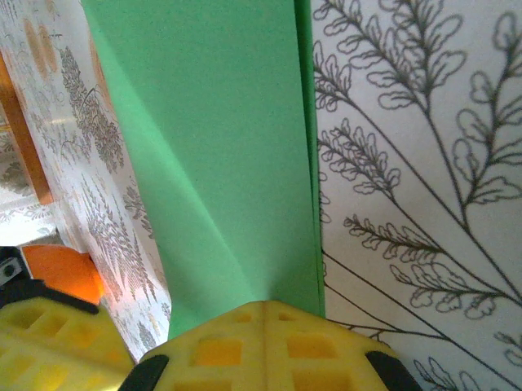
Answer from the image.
Operator: Where does the green sheet at (201, 73) sit relative to the end effector, in its frame, along all three axes?
(A) 1.6 cm left, 6.6 cm down and 1.5 cm forward
(B) 1.6 cm left, 6.6 cm up and 1.5 cm forward
Robot: B
